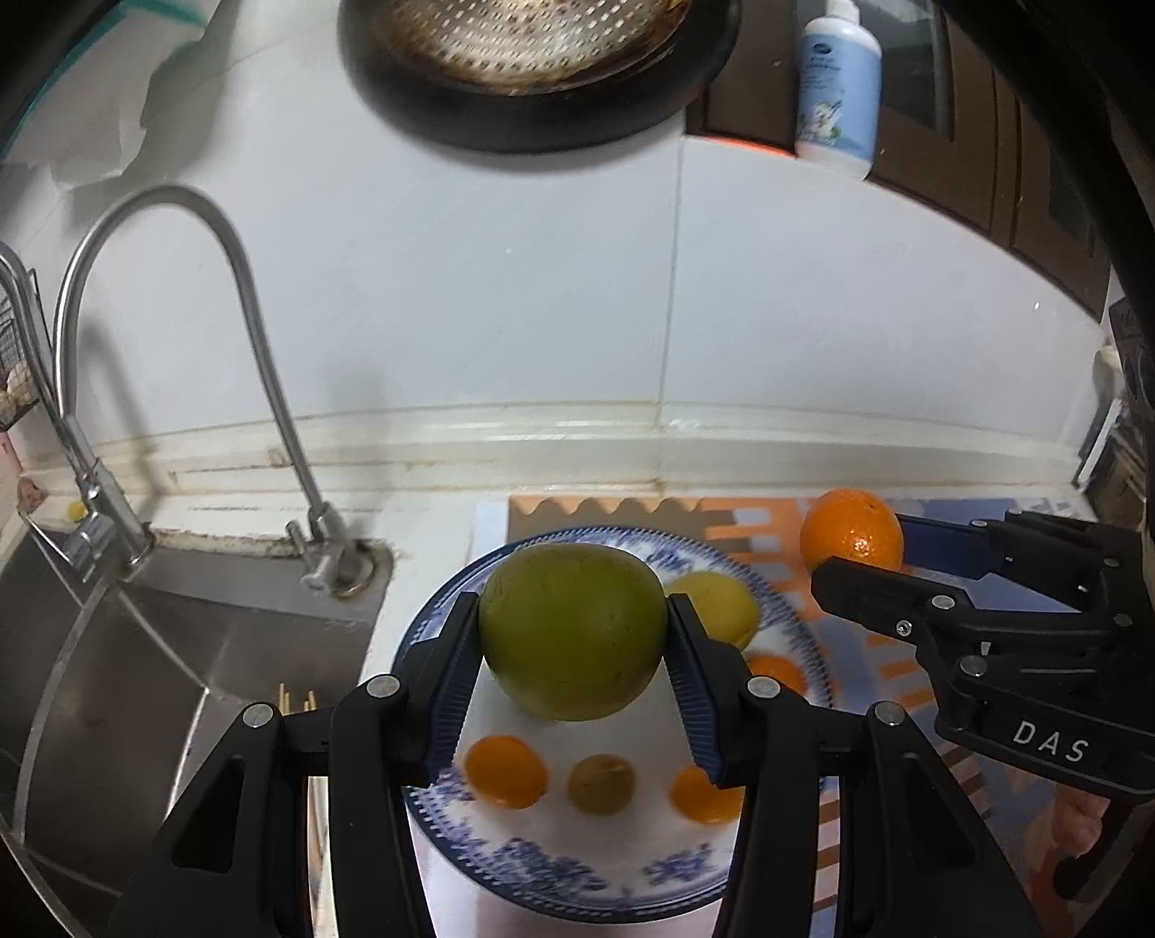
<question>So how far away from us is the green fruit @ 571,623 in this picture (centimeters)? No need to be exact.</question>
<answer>Approximately 9 centimeters</answer>
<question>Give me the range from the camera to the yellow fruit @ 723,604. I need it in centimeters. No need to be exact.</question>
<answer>Approximately 19 centimeters</answer>
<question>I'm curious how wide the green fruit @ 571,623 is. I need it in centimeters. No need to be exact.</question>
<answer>Approximately 4 centimeters</answer>
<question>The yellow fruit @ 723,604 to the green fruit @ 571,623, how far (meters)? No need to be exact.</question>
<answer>Approximately 0.12 meters</answer>
